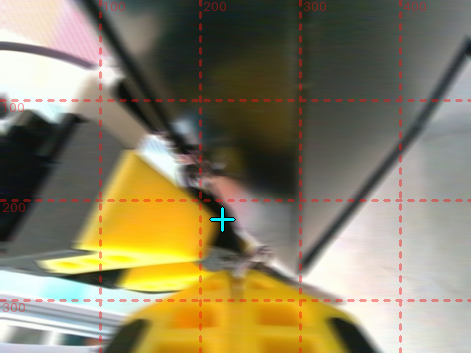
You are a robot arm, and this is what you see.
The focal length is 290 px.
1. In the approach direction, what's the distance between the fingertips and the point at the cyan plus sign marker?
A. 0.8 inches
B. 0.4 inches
A
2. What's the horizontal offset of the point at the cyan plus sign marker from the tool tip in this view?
left by 0.2 inches
